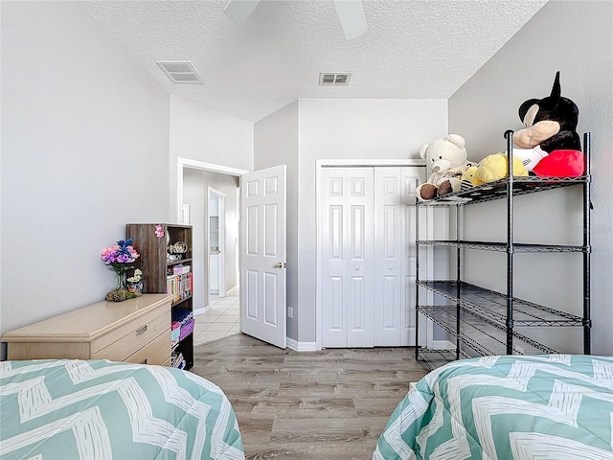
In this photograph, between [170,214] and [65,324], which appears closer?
[65,324]

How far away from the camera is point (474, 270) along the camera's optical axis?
2.62m

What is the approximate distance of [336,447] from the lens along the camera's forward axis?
5.56 feet

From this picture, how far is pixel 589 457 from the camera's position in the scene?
2.02ft

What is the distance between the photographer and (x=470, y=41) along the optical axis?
2.17 meters

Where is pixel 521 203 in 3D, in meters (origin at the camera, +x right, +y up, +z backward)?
(1.45, 0.18, -2.00)

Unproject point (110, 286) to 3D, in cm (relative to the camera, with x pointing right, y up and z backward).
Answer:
(-141, -40, -212)

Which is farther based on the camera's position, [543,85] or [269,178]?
[269,178]

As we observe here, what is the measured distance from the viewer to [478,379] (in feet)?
3.21

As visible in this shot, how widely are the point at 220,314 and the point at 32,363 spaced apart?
345 centimetres

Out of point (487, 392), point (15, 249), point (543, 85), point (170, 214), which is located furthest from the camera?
point (170, 214)

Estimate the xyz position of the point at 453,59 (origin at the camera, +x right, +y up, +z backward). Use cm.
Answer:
(119, 137, -238)

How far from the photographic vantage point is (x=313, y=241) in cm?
307

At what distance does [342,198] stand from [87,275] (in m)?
2.24

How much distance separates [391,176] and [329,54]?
133 cm

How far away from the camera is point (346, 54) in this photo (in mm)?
2297

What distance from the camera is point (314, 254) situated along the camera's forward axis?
3.06 meters

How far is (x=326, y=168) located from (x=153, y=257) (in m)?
1.83

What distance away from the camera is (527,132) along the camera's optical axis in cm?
160

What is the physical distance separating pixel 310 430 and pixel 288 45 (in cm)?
264

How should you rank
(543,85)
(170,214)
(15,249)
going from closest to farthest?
(15,249), (543,85), (170,214)

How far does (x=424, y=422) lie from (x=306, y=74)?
2.60 meters

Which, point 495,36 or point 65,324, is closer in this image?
point 65,324
